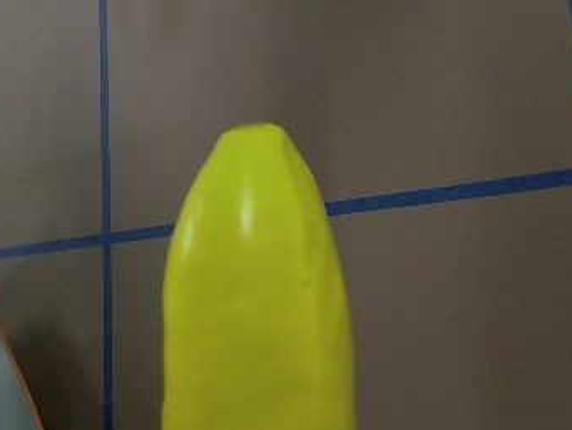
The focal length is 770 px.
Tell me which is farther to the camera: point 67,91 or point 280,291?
point 67,91

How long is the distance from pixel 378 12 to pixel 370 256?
175mm

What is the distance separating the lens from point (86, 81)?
2.323ft

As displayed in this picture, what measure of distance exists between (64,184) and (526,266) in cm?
41.7

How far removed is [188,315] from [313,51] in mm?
469

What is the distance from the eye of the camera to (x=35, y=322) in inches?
28.01

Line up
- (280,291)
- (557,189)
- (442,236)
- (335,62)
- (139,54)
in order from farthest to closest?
(139,54)
(335,62)
(442,236)
(557,189)
(280,291)

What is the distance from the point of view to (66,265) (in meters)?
0.699

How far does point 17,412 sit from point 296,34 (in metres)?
0.387

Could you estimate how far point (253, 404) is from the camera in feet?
0.443

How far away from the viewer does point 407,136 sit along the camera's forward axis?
54.2cm

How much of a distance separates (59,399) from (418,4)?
0.452 meters

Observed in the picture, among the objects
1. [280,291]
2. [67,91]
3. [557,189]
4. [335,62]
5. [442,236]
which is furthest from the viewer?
[67,91]

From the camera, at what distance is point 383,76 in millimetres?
554

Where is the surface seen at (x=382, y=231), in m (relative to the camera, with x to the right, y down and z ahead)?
(0.065, 0.011, 0.545)

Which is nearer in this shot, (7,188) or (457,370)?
(457,370)

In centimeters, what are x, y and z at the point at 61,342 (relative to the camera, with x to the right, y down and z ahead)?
(-20.3, 11.5, 69.2)

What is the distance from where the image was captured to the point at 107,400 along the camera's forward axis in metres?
0.658

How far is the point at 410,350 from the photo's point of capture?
0.529 m

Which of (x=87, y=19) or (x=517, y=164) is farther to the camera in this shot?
(x=87, y=19)

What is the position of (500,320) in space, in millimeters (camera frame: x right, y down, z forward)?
(130, 64, 502)

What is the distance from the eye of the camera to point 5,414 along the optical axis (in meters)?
0.651

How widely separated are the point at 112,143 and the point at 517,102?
35.0 centimetres
